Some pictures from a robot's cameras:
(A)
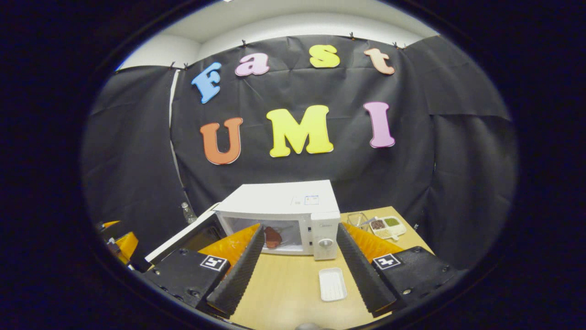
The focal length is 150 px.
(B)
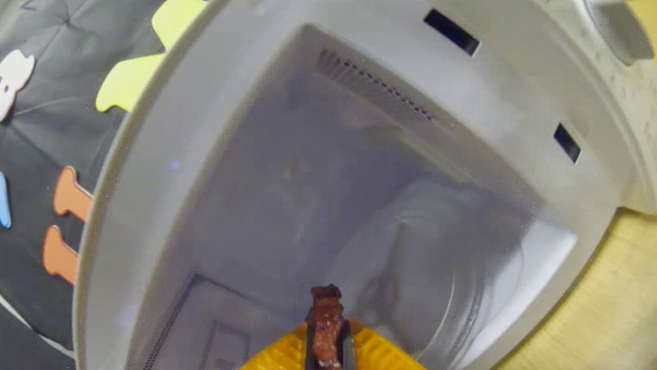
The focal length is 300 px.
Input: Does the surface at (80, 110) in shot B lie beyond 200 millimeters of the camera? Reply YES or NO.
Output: YES.
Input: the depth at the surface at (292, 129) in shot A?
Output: The surface at (292, 129) in shot A sits about 814 millimeters away.
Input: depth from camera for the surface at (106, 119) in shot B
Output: Around 494 millimeters.
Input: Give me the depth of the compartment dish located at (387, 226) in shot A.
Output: Around 553 millimeters.
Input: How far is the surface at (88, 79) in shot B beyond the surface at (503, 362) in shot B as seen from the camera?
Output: 303 millimeters farther.
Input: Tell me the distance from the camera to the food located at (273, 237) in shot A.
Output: Somewhere near 545 millimeters.
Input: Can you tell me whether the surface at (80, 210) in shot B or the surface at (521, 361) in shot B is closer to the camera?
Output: Pretty sure it's the surface at (521, 361) in shot B.
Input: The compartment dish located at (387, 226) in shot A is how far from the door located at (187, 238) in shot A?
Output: ~791 millimeters
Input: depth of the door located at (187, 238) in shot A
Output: Estimated at 271 millimeters.
